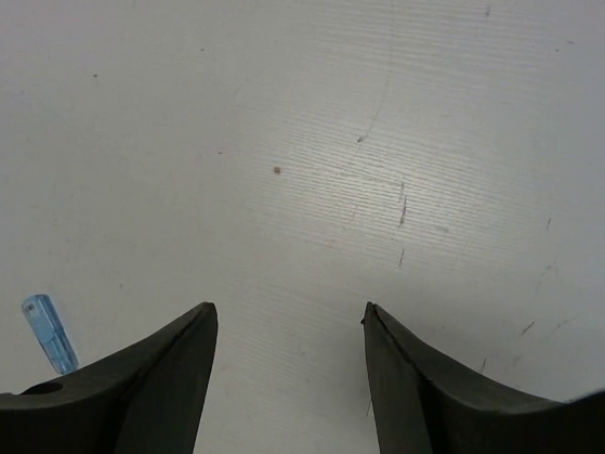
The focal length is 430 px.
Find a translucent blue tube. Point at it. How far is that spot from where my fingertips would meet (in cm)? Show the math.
Where the fingertips would meet: pixel (289, 313), depth: about 14.9 cm
Translucent blue tube: pixel (39, 309), depth: about 41.6 cm
Forward = object depth - fingertip depth = 41.6 - 14.9 = 26.7 cm
Right of the fingertips: about -25.9 cm
Down from the fingertips: about 2.6 cm
Straight-line distance = sqrt(forward^2 + right^2 + down^2) = sqrt(26.7^2 + (-25.9)^2 + 2.6^2) = 37.3 cm
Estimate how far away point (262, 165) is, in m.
0.364
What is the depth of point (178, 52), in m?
0.379
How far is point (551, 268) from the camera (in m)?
0.311
